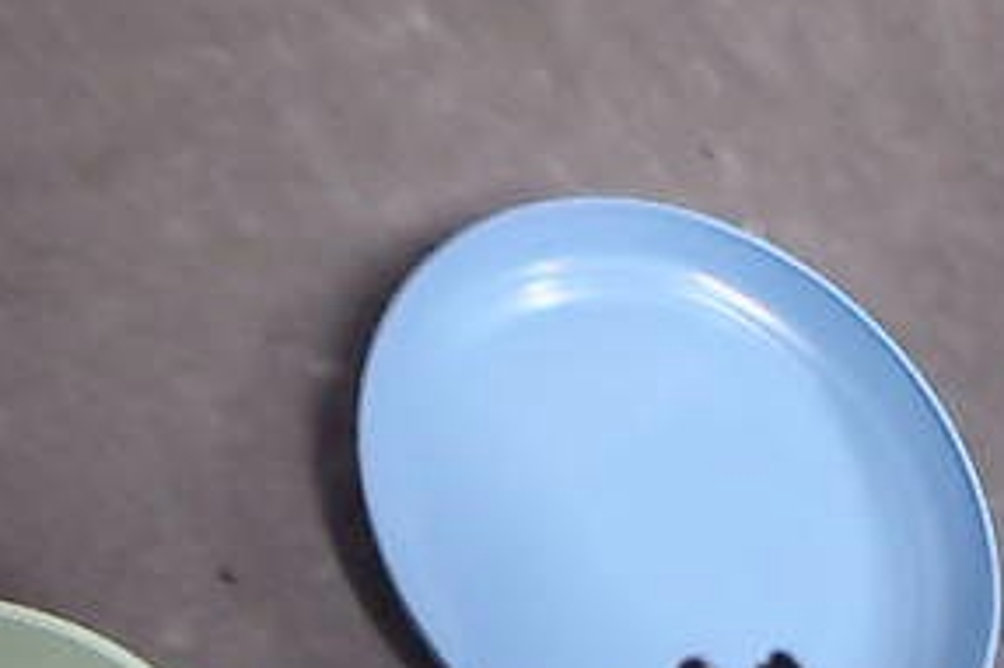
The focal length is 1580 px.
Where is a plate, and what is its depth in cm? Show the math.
Pixel: (648, 445)
Opposite edges: (361, 397), (997, 622)
Size in pixels = sqrt((997 - 361)^2 + (622 - 397)^2) = 675 px
Real size ≈ 19.7 cm
Depth = focal length * real size / size in pixels = 1580 * 19.7 / 675 = 46.1 cm
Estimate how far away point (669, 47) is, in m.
0.592
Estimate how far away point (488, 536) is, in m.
0.424
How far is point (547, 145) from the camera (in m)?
0.531
